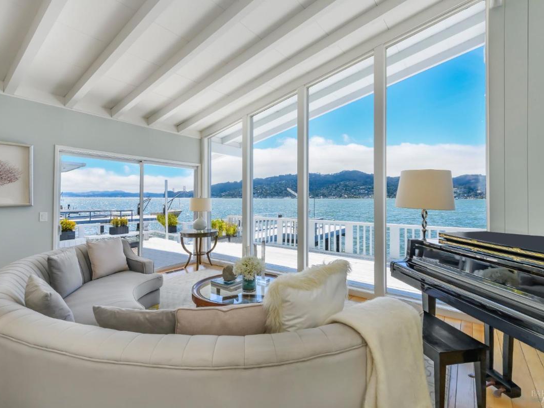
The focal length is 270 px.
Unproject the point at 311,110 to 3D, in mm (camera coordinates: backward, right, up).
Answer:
(-3961, 569, 1370)

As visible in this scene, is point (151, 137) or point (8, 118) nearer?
point (8, 118)

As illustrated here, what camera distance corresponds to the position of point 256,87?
384 cm

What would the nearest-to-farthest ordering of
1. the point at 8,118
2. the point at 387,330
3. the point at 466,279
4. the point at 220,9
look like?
the point at 387,330 → the point at 466,279 → the point at 220,9 → the point at 8,118

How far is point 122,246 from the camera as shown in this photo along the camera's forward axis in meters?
3.02

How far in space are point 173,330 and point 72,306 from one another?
58.2 inches

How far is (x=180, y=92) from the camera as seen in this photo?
3.82 metres

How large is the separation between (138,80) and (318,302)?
3533mm

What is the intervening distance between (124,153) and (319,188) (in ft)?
10.00

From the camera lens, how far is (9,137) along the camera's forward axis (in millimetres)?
2952

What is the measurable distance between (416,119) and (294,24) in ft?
5.68

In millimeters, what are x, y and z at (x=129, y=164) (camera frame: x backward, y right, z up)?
(-4173, -2301, 628)

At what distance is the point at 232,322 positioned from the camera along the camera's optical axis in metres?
1.08

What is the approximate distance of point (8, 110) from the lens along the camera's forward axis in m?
2.95

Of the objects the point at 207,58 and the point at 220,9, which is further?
the point at 207,58

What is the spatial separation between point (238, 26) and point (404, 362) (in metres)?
3.11

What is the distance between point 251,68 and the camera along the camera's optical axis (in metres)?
3.53

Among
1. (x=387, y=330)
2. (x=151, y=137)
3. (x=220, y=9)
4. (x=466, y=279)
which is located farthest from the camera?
(x=151, y=137)

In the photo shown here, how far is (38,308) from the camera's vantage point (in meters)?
1.30

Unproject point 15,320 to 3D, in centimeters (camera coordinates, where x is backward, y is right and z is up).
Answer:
(-99, -100, -45)

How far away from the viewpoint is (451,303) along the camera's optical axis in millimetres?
1667

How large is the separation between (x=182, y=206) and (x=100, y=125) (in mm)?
1892

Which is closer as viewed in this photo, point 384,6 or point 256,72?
point 384,6
